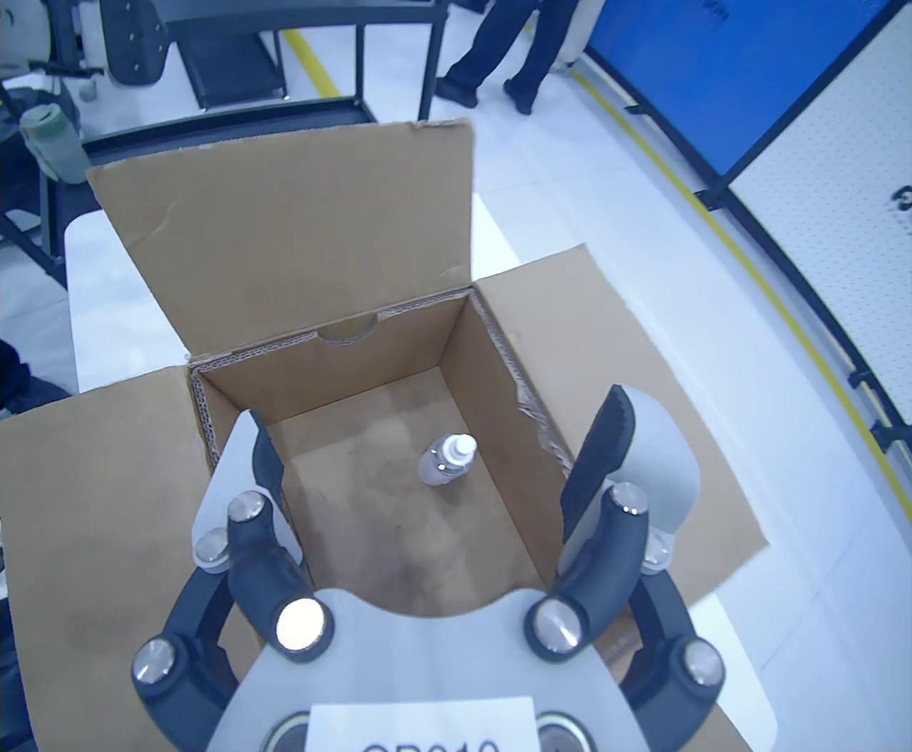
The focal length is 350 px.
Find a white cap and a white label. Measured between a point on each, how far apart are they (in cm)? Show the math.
White cap: pixel (457, 450), depth ≈ 28.1 cm
White label: pixel (467, 724), depth ≈ 4.6 cm
Difference across the image ≈ 1.3 cm
Depth difference = 28.1 - 4.6 = 23.5 cm
Straight-line distance = sqrt(difference across the image^2 + depth difference^2) = sqrt(1.3^2 + 23.5^2) = 23.5 cm
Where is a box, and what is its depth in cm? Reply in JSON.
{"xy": [308, 265], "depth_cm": 23.0}
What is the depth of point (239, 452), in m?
0.10
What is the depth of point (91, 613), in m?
0.17
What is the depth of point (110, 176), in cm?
16.4
